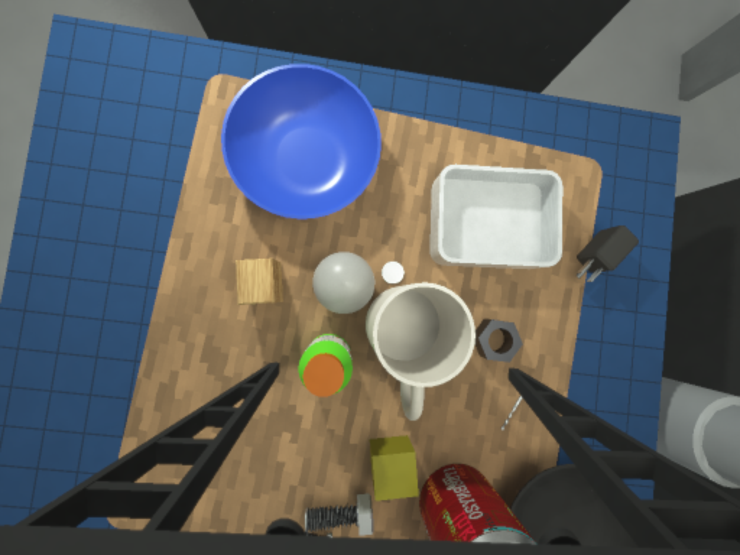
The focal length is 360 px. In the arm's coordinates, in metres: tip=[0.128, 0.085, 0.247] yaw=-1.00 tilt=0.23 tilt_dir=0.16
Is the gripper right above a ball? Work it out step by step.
Ball: at (343, 282)
Spot straight below the gripper: (362, 323)
Gap right in the picture: about -0.021 m
Gap up in the picture: about 0.038 m
Picture right, in the arm's axes = (cos(yaw), sin(yaw)) = (cos(-1.00), sin(-1.00)) = (0.540, -0.841)
Picture up, in the arm's axes = (-sin(yaw), cos(yaw)) = (0.841, 0.540)
Move = gap right * picture right + gap up * picture up = -0.021 * (0.540, -0.841) + 0.038 * (0.841, 0.540) = (0.021, 0.038) m
New position = tip + move = (0.128, 0.085) + (0.021, 0.038) = (0.149, 0.123) m
Distance to move = sqrt(0.021^2 + 0.038^2) = 0.043 m
Lined up (within 0.02 m)? 0.043 >= 0.02, so no
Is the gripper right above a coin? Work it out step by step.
Coin: at (392, 272)
Spot straight below the gripper: (362, 323)
Gap right in the picture: about 0.028 m
Gap up in the picture: about 0.051 m
Picture right, in the arm's axes = (cos(yaw), sin(yaw)) = (cos(-1.00), sin(-1.00)) = (0.540, -0.841)
Picture up, in the arm's axes = (-sin(yaw), cos(yaw)) = (0.841, 0.540)
Move = gap right * picture right + gap up * picture up = 0.028 * (0.540, -0.841) + 0.051 * (0.841, 0.540) = (0.058, 0.004) m
New position = tip + move = (0.128, 0.085) + (0.058, 0.004) = (0.186, 0.089) m
Distance to move = sqrt(0.058^2 + 0.004^2) = 0.058 m
Lined up (within 0.02 m)? 0.058 >= 0.02, so no
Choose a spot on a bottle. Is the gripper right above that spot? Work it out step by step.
Bottle: at (325, 366)
Spot straight below the gripper: (362, 323)
Gap right in the picture: about -0.031 m
Gap up in the picture: about -0.025 m
Picture right, in the arm's axes = (cos(yaw), sin(yaw)) = (cos(-1.00), sin(-1.00)) = (0.540, -0.841)
Picture up, in the arm's axes = (-sin(yaw), cos(yaw)) = (0.841, 0.540)
Move = gap right * picture right + gap up * picture up = -0.031 * (0.540, -0.841) + (-0.025) * (0.841, 0.540) = (-0.038, 0.013) m
New position = tip + move = (0.128, 0.085) + (-0.038, 0.013) = (0.090, 0.098) m
Distance to move = sqrt((-0.038)^2 + 0.013^2) = 0.040 m
Lined up (within 0.02 m)? 0.040 >= 0.02, so no
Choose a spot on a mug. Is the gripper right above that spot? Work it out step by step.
Mug: at (421, 338)
Spot straight below the gripper: (362, 323)
Gap right in the picture: about 0.058 m
Gap up in the picture: about -0.015 m
Picture right, in the arm's axes = (cos(yaw), sin(yaw)) = (cos(-1.00), sin(-1.00)) = (0.540, -0.841)
Picture up, in the arm's axes = (-sin(yaw), cos(yaw)) = (0.841, 0.540)
Move = gap right * picture right + gap up * picture up = 0.058 * (0.540, -0.841) + (-0.015) * (0.841, 0.540) = (0.019, -0.057) m
New position = tip + move = (0.128, 0.085) + (0.019, -0.057) = (0.147, 0.028) m
Distance to move = sqrt(0.019^2 + (-0.057)^2) = 0.060 m
Lined up (within 0.02 m)? 0.060 >= 0.02, so no
